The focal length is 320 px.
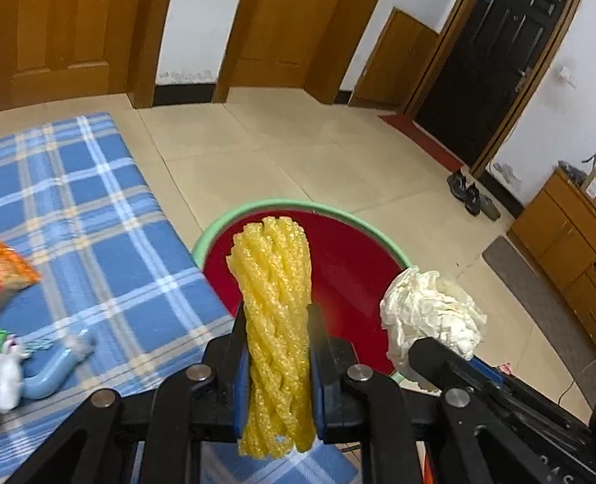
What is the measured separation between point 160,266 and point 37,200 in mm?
143

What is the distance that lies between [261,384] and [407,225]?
57.71 inches

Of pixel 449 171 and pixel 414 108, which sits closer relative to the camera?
pixel 449 171

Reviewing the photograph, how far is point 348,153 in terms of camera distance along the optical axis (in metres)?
1.738

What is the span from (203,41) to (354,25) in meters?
1.077

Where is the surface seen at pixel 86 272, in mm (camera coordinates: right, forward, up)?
(-158, 201, -25)

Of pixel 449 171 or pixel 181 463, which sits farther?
pixel 449 171

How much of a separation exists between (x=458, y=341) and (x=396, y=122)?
2689mm

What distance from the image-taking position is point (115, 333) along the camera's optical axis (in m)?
0.183

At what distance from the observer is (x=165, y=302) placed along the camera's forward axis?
0.213 meters

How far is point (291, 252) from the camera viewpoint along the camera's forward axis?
0.378 ft

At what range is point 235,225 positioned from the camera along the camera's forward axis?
0.330 m

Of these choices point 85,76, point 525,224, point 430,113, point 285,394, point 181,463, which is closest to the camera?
point 181,463

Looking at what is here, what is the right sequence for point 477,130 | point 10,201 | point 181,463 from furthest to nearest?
point 477,130 > point 10,201 > point 181,463

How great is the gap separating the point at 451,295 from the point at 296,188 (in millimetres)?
1197

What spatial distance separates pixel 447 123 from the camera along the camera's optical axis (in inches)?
98.55

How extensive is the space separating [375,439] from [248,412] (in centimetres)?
3.8

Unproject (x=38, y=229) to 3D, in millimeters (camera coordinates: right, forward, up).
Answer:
(-217, 202, 9)

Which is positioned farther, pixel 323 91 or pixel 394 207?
pixel 323 91

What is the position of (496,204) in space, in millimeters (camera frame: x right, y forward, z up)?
(1564, 2144, 276)

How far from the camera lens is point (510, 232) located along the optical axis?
1813mm

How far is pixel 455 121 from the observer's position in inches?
95.72

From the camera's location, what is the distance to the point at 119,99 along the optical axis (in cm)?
135.1
